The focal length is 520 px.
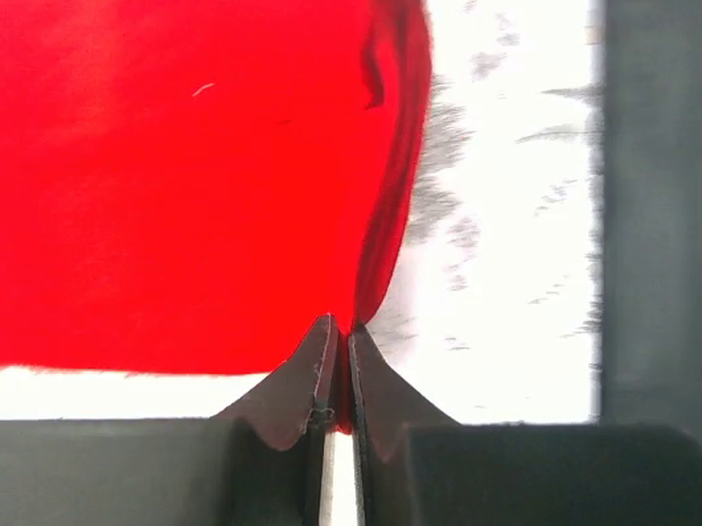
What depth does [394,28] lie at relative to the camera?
242mm

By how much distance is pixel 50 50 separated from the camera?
283mm

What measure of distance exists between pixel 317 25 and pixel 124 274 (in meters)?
0.158

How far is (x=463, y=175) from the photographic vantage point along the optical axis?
0.238m

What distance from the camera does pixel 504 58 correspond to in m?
0.237

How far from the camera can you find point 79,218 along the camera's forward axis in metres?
0.272

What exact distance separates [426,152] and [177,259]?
5.24 inches

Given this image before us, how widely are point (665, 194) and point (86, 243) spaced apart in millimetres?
279

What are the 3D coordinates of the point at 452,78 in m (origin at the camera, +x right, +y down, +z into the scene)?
(0.047, -0.086, 0.242)

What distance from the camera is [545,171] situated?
0.231 metres

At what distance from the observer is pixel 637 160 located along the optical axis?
22.4 cm

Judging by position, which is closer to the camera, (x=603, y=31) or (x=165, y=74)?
(x=603, y=31)

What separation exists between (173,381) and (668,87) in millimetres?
267

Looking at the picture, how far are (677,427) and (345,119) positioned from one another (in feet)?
0.645

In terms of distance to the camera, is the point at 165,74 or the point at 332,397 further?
the point at 165,74

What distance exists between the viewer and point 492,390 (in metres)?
0.231

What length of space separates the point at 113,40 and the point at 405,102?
0.162m

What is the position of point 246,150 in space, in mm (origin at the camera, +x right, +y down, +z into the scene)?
(-51, -55, 254)

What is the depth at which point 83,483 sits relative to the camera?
0.030m

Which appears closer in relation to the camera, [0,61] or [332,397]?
[332,397]

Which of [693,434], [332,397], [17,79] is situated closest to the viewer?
[332,397]

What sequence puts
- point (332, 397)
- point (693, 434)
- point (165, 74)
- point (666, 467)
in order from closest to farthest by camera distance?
point (666, 467) → point (332, 397) → point (693, 434) → point (165, 74)

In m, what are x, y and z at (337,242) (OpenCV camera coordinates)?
(-0.006, -0.010, 0.243)
